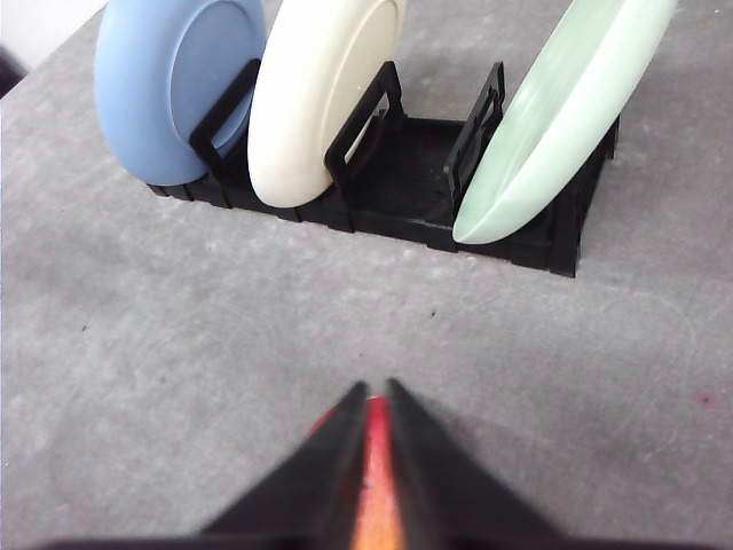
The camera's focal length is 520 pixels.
The depth of point (641, 119) exceeds that of point (497, 400) by 9 centimetres.
The 3D distance between point (450, 224) and point (624, 356) comes to 14 centimetres.
Point (151, 338) appears at a camera distance of 41 centimetres.
A straight line from point (151, 338) to point (496, 372) would be 27 centimetres long.
A straight line from point (286, 336) to point (497, 400) would be 15 centimetres long.
